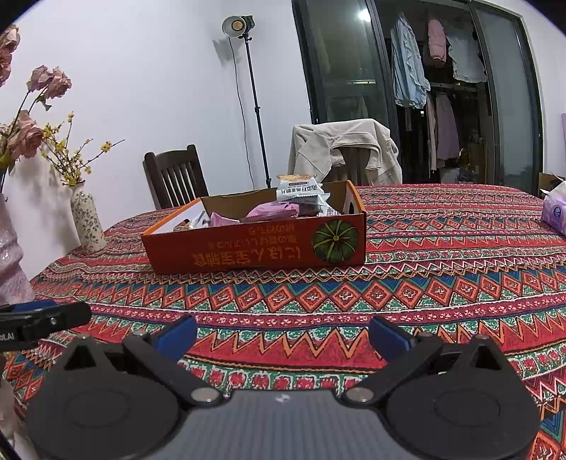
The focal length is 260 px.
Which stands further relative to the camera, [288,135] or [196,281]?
[288,135]

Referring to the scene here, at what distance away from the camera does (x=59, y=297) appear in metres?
0.35

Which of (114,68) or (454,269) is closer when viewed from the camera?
(454,269)

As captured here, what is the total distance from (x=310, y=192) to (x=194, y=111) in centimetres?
127.9

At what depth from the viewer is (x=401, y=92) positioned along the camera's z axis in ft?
6.72

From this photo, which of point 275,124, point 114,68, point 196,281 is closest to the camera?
point 196,281

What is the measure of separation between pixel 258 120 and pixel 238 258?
5.690 feet

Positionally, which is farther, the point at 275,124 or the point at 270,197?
the point at 275,124

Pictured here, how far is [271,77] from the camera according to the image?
65.09 inches

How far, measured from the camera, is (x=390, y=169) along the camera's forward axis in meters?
1.16

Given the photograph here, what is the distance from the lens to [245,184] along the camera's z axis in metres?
1.86

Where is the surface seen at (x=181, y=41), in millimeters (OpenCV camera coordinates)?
(-592, -1241, 1056)

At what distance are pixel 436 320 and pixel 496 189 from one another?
70.7 centimetres

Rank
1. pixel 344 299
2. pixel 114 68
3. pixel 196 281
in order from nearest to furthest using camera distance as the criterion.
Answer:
pixel 344 299, pixel 196 281, pixel 114 68

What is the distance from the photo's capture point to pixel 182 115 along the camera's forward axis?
1.16 meters

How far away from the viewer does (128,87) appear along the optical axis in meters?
0.77

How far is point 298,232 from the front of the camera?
324 mm

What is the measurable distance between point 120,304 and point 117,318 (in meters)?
0.04

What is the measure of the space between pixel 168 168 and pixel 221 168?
557 mm

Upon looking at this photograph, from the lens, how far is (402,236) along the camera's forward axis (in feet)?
1.29

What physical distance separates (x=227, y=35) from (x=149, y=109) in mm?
1086

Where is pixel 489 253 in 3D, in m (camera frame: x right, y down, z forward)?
(0.303, -0.003, 0.300)

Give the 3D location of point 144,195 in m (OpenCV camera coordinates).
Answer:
(-0.565, -0.244, 0.945)
